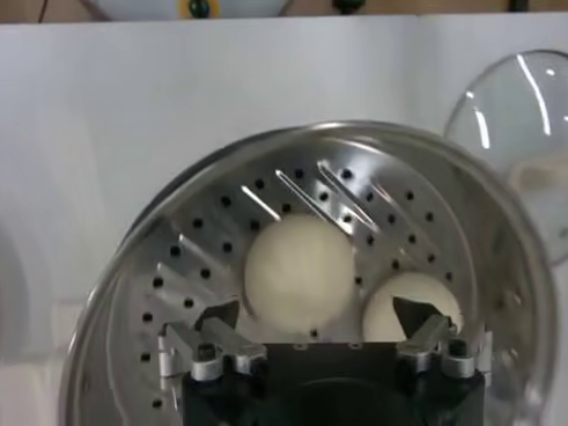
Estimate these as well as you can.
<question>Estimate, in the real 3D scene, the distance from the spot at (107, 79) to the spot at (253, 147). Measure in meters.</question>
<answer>0.240 meters</answer>
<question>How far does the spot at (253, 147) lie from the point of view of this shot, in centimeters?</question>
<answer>19.4 centimeters</answer>
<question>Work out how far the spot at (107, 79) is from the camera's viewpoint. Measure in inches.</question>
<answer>14.2 inches</answer>
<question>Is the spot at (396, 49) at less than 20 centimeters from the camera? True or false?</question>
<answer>false</answer>
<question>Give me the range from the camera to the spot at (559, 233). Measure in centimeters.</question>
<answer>51.0 centimeters</answer>
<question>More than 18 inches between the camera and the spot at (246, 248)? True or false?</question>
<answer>false</answer>
